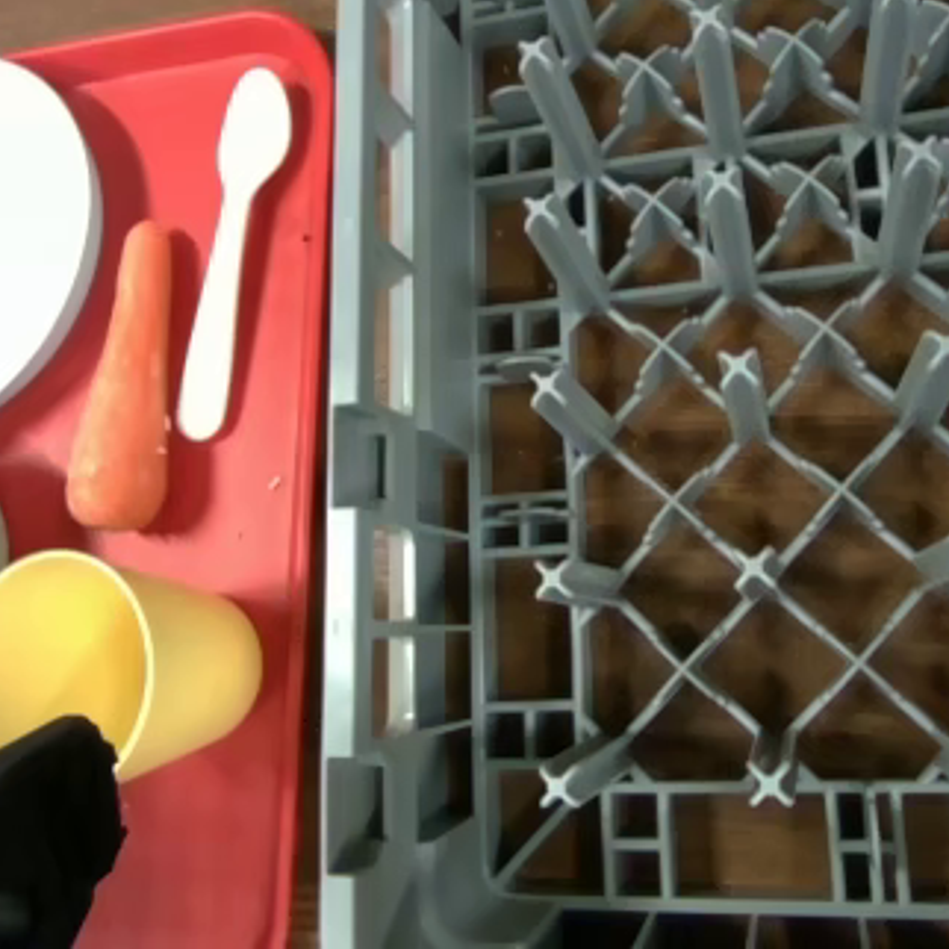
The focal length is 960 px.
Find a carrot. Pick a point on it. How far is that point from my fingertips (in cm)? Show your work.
Where the fingertips would meet: pixel (550, 768), depth: about 9.5 cm
Carrot: pixel (122, 446), depth: about 36.8 cm
Forward = object depth - fingertip depth = 36.8 - 9.5 = 27.3 cm
Right of the fingertips: about -16.6 cm
Down from the fingertips: about -2.3 cm
Distance = sqrt(forward^2 + right^2 + down^2) = sqrt(27.3^2 + (-16.6)^2 + (-2.3)^2) = 32.0 cm
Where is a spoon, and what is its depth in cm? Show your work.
Pixel: (251, 148)
Edges: (184, 435), (270, 74)
Apparent size = sqrt((270 - 184)^2 + (435 - 74)^2) = 371 px
True size: about 15.8 cm
Depth = focal length * true size / apparent size = 960 * 15.8 / 371 = 40.9 cm
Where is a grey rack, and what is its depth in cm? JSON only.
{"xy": [926, 178], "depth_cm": 26.6}
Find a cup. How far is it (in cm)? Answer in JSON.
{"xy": [95, 641], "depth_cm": 34.1}
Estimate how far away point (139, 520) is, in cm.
37.1
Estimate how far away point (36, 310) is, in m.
0.422
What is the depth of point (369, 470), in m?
0.278
